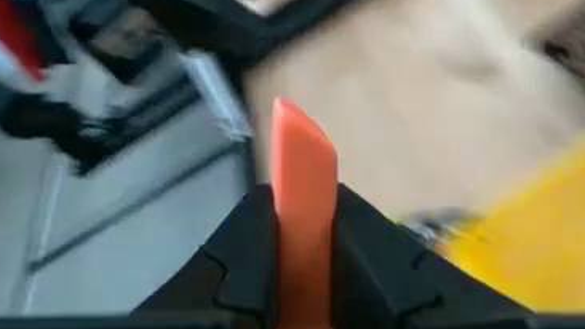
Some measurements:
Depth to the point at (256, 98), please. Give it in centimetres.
59.4 centimetres
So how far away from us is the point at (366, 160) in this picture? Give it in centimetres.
45.5 centimetres
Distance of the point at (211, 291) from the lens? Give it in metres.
0.064 metres
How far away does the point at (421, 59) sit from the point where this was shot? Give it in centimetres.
48.3 centimetres
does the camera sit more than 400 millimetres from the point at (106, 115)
yes
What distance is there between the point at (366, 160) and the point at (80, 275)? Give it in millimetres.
1869 millimetres
